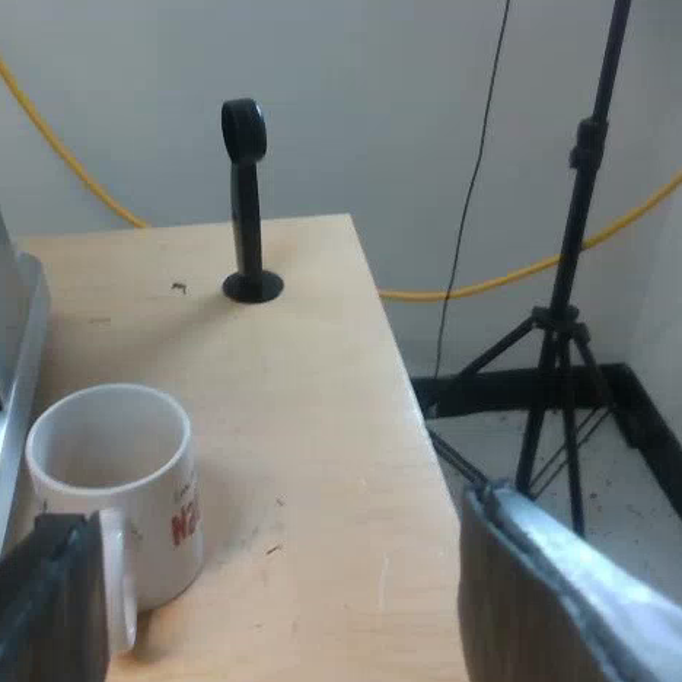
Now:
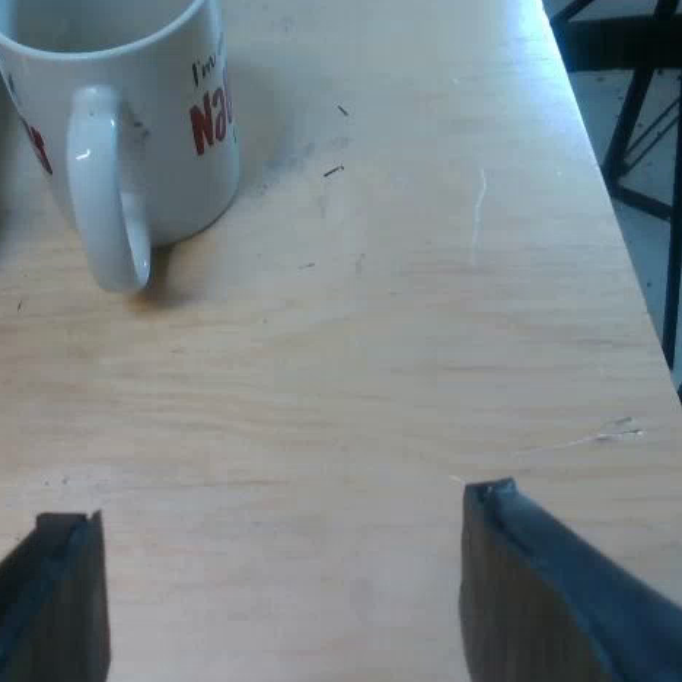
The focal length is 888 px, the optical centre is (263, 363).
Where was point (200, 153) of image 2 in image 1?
[176, 545]
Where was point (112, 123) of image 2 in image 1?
[119, 534]
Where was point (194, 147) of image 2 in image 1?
[172, 542]
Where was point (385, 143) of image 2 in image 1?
[311, 527]
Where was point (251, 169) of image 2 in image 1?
[211, 548]
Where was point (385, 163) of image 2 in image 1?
[312, 544]
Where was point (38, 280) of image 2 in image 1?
hidden
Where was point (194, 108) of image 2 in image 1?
[174, 517]
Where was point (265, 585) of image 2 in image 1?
out of view
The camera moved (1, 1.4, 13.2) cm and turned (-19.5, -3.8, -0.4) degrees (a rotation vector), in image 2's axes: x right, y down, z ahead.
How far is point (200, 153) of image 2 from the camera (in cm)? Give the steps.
Match in image 1: (176, 545)
Lens distortion: small
With the camera's turn undone = (176, 545) rotated by (19.5, 3.8, 0.4) degrees = (236, 239)
Shift in y = 239 - 153 = 86 px
Pixels from centre = 239 - 363 = -124 px
Depth = (focal length * move down - pixels from centre * move ahead) / shift = (888 * 1.4 - (-124) * 13.2) / 86 = (1243.2 - (-1636.8)) / 86 = 2880 / 86 = 33.5 cm
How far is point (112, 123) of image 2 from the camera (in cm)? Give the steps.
Match in image 1: (119, 534)
Lens distortion: small
With the camera's turn undone = (119, 534) rotated by (19.5, 3.8, 0.4) degrees = (180, 228)
Shift in y = 228 - 123 = 105 px
Pixels from centre = 228 - 363 = -135 px
Depth = (focal length * move down - pixels from centre * move ahead) / shift = (888 * 1.4 - (-135) * 13.2) / 105 = (1243.2 - (-1782)) / 105 = 3025.2 / 105 = 28.8 cm
